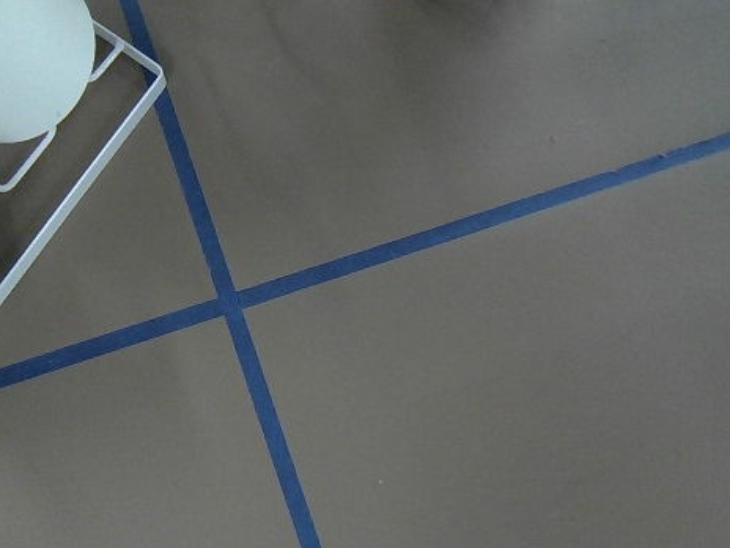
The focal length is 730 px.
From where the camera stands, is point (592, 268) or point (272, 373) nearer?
point (272, 373)

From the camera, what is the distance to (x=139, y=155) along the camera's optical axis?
0.401m

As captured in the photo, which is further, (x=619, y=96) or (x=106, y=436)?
(x=619, y=96)

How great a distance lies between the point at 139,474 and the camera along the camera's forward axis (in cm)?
37.1

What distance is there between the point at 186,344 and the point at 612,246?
24.7cm

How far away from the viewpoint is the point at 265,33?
422 mm

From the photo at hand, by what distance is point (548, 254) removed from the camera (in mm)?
421

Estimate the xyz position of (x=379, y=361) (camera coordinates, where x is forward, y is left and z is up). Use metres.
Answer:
(0.398, -0.008, -0.048)

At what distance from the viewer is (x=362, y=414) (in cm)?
39.1

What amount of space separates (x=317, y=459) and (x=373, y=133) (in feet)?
0.604

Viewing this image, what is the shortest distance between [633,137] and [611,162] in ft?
0.071

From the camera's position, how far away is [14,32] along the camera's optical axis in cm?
27.3

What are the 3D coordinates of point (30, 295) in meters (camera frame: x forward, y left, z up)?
(0.380, 0.175, -0.011)

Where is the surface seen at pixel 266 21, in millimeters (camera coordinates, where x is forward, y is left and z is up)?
(423, 56, 144)

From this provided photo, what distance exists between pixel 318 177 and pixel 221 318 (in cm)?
9.6

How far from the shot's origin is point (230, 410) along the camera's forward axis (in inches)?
15.08

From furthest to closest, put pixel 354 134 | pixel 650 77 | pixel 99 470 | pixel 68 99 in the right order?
pixel 650 77
pixel 354 134
pixel 99 470
pixel 68 99

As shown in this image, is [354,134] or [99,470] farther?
[354,134]

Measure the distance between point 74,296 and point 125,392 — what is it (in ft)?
0.188

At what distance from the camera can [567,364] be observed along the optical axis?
411mm

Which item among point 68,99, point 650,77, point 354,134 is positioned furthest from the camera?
point 650,77

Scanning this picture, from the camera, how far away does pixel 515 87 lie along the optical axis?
436 millimetres

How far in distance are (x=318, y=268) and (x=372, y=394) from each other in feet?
0.245
